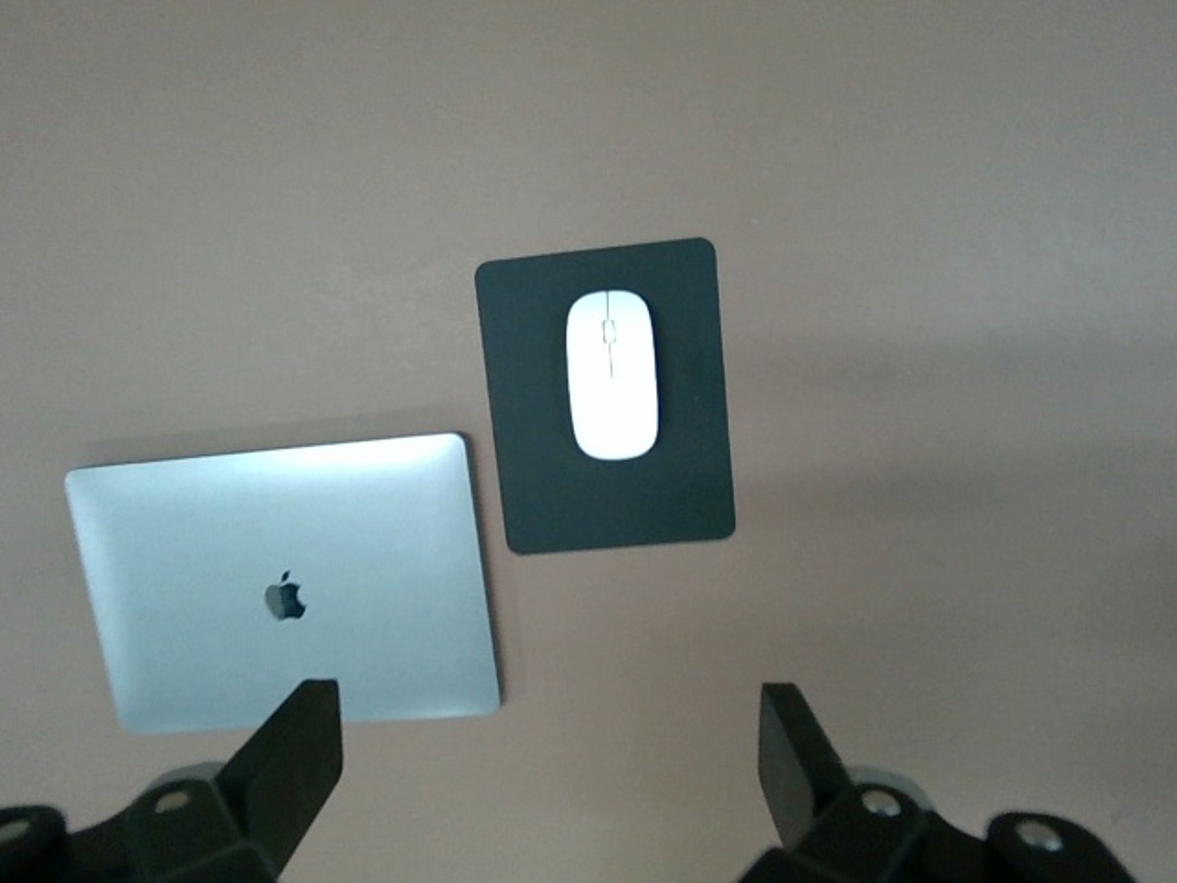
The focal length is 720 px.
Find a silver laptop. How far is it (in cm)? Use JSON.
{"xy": [247, 574], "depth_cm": 52.6}
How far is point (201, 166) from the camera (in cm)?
48.8
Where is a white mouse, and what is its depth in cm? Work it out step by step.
Location: (611, 332)
Edges: (608, 291), (616, 458)
Size in the image = sqrt((616 - 608)^2 + (458 - 291)^2) = 167 px
Actual size ≈ 11.2 cm
Depth = focal length * actual size / size in the image = 720 * 11.2 / 167 = 48.3 cm
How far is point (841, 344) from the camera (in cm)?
48.1
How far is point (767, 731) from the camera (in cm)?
14.4
